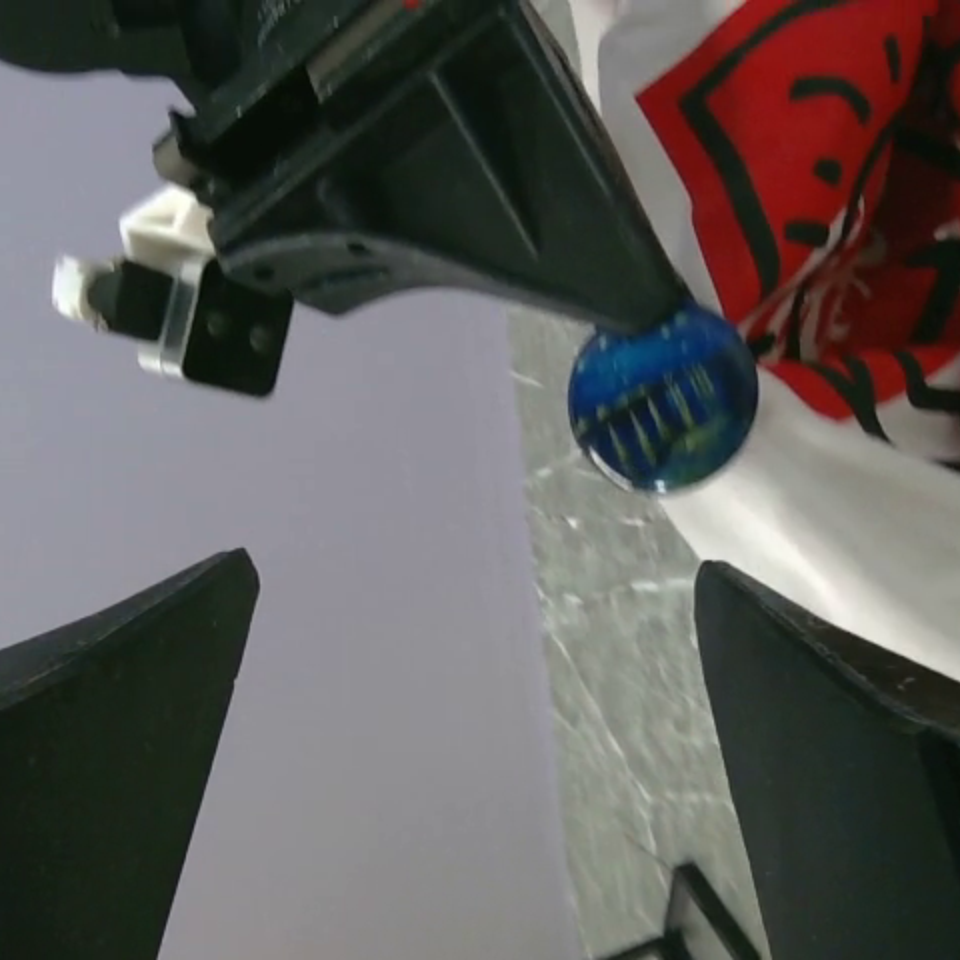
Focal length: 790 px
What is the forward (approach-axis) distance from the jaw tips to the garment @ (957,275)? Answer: roughly 4.3 in
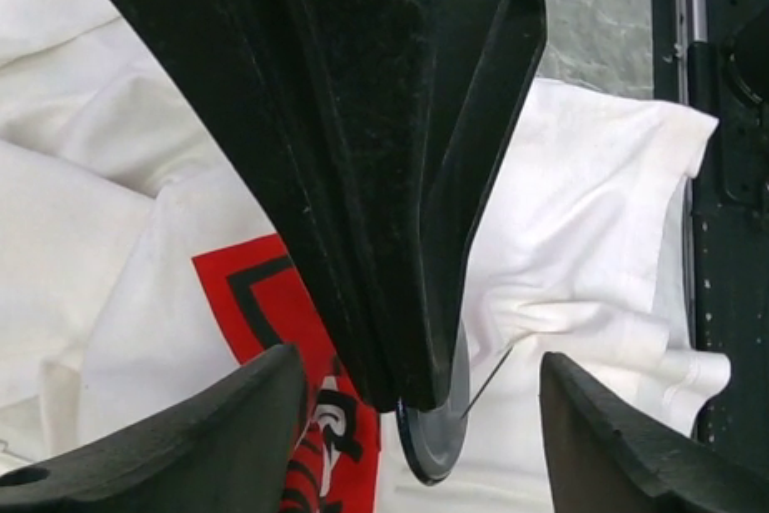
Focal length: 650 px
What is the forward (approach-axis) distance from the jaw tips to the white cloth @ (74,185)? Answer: roughly 5.2 in
